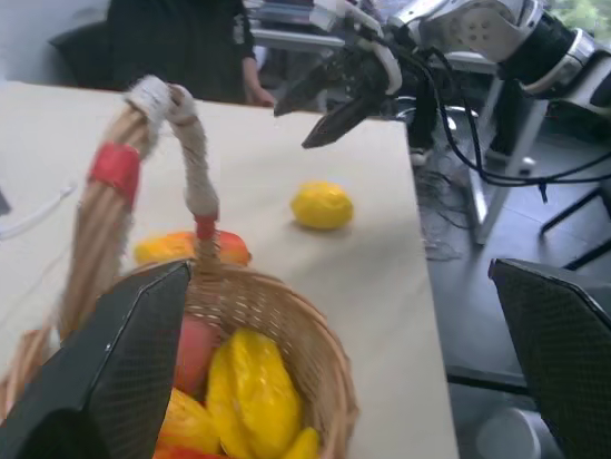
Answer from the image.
Q: I'd like the distance from the camera to the spot at pixel [332, 72]. (Unit: mm) Number only.
A: 400
Q: Tell me the distance between the camera and the spot at pixel [602, 402]. (Unit: mm) Number only.
A: 67
Q: What is the distance between the camera and the spot at pixel [257, 348] in mm? Number only.
A: 307
Q: How far into the scene is the spot at pixel [419, 272], counting from the camera in mm? Number only.
A: 476
Q: Please tell me whether the spot at pixel [258, 311] or the spot at pixel [5, 194] is farther from the camera.
A: spot at pixel [5, 194]
